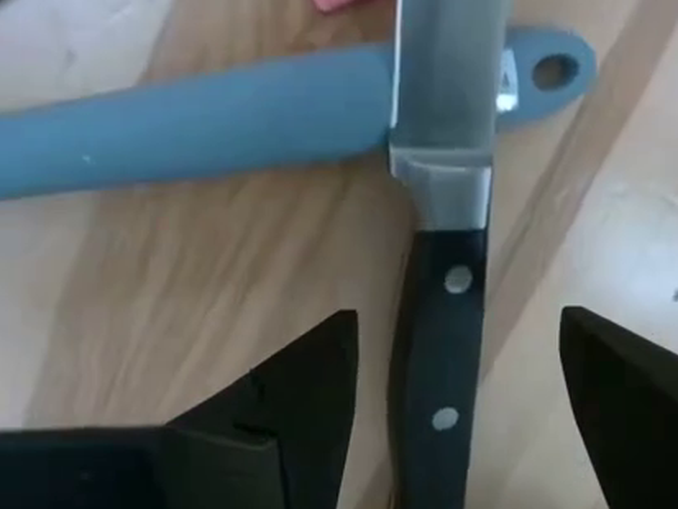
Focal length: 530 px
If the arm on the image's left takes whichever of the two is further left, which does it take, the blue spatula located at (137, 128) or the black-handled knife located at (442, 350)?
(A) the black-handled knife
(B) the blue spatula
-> (B) the blue spatula
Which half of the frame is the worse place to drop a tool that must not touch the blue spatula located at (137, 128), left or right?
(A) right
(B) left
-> (B) left
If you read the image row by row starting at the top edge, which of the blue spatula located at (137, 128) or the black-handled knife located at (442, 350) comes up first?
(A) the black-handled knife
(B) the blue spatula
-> (B) the blue spatula
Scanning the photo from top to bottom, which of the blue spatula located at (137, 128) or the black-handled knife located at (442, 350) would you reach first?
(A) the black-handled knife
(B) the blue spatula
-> (B) the blue spatula
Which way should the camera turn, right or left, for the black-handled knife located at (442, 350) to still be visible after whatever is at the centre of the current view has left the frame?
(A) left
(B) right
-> (B) right
